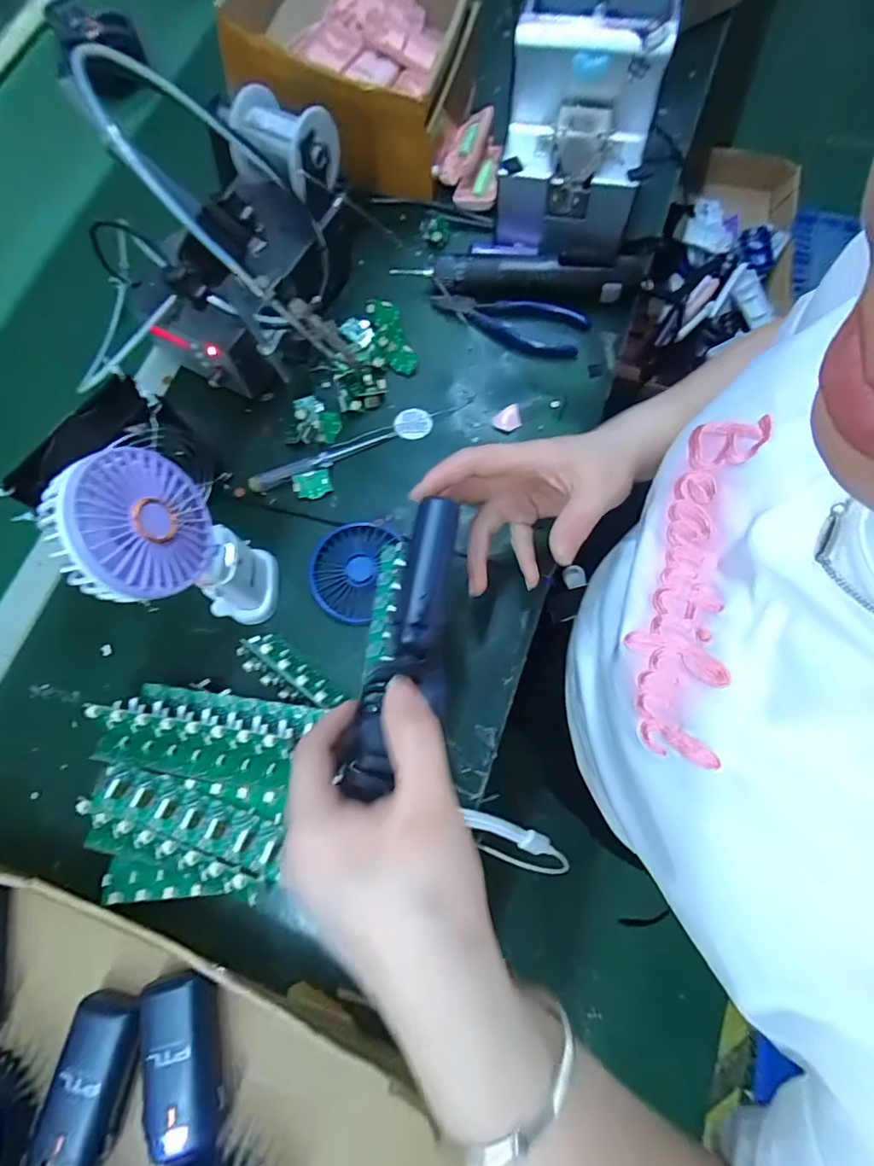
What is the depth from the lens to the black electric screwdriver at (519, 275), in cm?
49.7
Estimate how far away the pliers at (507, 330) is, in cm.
50.3
